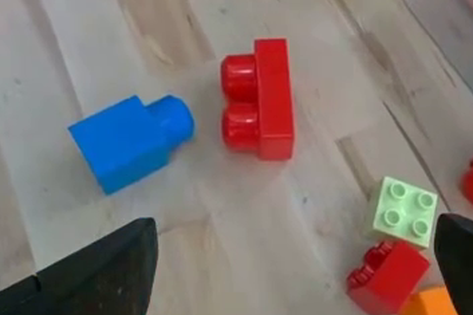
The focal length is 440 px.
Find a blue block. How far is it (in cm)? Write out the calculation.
Position in the image: (129, 137)
Edges: (88, 161), (188, 111)
Span in the image = √((188 - 88)² + (161 - 111)²) = 112 px
Actual span ≈ 5.7 cm
Depth = focal length · actual span / span in the image = 440 · 5.7 / 112 = 22.4 cm
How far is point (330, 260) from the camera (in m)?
0.238
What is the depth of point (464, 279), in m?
0.095
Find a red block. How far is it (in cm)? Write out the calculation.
Position in the image: (257, 126)
Edges: (256, 41), (259, 157)
Span in the image = √((259 - 256)² + (157 - 41)²) = 116 px
Actual span ≈ 6.6 cm
Depth = focal length · actual span / span in the image = 440 · 6.6 / 116 = 25.0 cm
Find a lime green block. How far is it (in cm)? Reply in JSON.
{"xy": [403, 204], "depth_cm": 23.5}
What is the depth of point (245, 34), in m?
0.287
